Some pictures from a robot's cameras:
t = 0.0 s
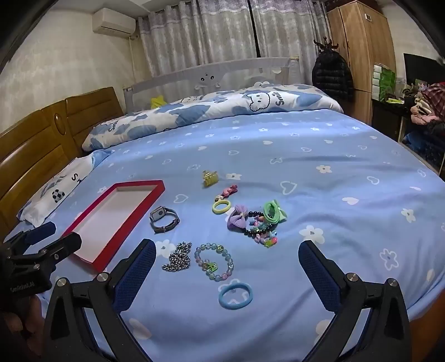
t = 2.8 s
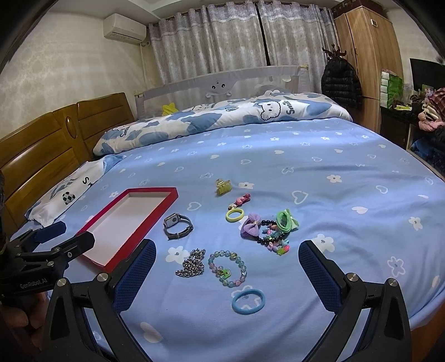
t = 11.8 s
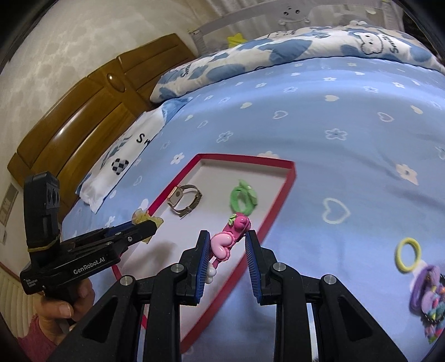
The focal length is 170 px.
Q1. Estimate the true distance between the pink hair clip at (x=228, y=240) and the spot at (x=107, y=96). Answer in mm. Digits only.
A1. 1154

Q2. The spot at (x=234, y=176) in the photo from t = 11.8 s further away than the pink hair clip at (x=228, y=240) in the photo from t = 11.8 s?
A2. yes

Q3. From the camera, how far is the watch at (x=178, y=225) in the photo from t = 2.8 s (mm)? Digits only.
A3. 345

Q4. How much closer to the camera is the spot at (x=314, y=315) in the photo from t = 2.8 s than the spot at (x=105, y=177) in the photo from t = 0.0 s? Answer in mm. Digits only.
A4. 463

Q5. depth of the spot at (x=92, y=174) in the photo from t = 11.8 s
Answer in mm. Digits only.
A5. 668

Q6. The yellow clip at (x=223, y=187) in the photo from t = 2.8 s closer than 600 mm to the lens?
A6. yes

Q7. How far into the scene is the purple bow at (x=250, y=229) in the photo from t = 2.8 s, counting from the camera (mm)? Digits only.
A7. 283

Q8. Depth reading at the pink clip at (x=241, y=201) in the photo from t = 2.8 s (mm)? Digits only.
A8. 370

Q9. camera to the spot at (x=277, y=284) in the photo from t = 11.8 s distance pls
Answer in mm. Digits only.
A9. 69

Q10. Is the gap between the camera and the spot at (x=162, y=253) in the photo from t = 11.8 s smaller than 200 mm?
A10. no

